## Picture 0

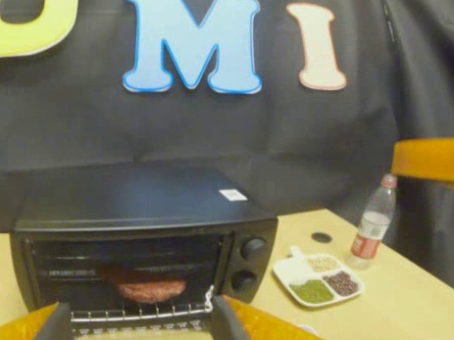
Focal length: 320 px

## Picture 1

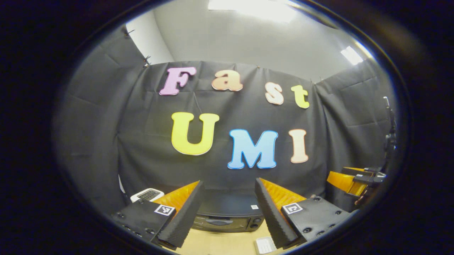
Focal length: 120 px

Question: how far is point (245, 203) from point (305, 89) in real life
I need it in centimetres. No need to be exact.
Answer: 123 cm

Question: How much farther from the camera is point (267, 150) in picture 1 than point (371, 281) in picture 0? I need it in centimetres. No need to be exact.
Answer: 19 cm

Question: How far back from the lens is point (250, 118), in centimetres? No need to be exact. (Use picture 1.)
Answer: 81 cm

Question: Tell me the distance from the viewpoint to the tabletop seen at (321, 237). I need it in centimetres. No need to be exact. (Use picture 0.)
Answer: 76 cm

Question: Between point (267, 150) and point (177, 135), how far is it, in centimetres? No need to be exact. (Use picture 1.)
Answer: 64 cm

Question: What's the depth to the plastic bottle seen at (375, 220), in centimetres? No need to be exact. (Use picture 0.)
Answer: 58 cm

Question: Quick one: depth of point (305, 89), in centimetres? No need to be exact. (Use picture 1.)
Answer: 90 cm

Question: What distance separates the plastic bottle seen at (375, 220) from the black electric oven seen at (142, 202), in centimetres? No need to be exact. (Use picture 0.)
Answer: 46 cm

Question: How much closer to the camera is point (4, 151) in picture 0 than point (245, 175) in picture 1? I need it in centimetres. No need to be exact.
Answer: 19 cm

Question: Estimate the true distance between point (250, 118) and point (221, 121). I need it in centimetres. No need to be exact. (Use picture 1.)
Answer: 21 cm

